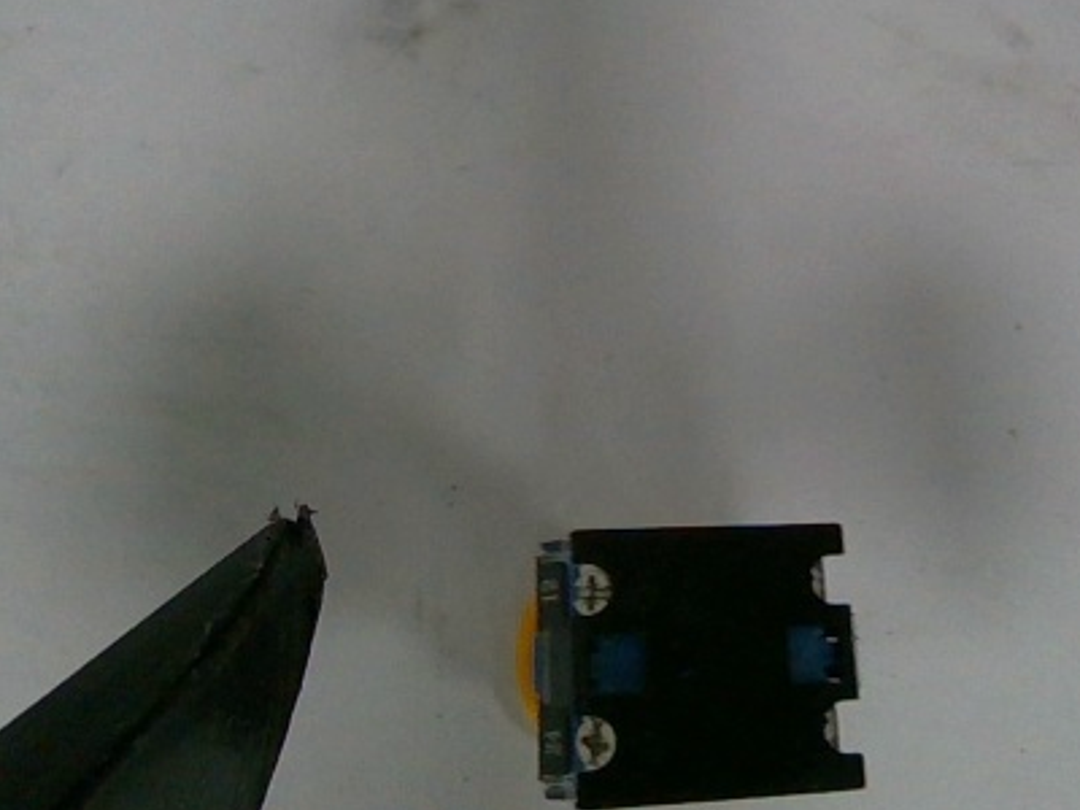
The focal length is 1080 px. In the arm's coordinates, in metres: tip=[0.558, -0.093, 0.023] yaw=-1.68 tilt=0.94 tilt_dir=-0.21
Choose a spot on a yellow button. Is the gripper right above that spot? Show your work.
Yellow button: at (700, 668)
Spot straight below the gripper: (697, 563)
Offset right in the image ≈ 0.000 m
Offset up in the image ≈ -0.011 m
Image right, in the arm's axes = (cos(yaw), sin(yaw)) = (cos(-1.68), sin(-1.68)) = (-0.109, -0.994)
Image up, in the arm's axes = (-sin(yaw), cos(yaw)) = (0.994, -0.109)
Move = offset right · image right + offset up · image up = 0.000 · (-0.109, -0.994) + (-0.011) · (0.994, -0.109) = (-0.011, 0.001) m
Goal = tip + move = (0.558, -0.093) + (-0.011, 0.001) = (0.547, -0.092) m
Length of the move = √((-0.011)² + 0.001²) = 0.011 m
Lined up (within 0.02 m)? 0.011 < 0.02, so yes
